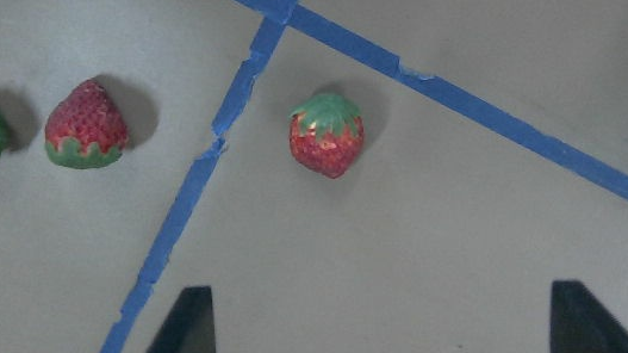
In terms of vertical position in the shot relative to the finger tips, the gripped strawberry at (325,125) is further up.
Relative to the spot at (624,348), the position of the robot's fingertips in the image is higher.
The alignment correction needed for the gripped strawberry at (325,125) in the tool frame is 0.017 metres left and 0.041 metres up.
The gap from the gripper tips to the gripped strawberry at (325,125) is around 0.073 metres.
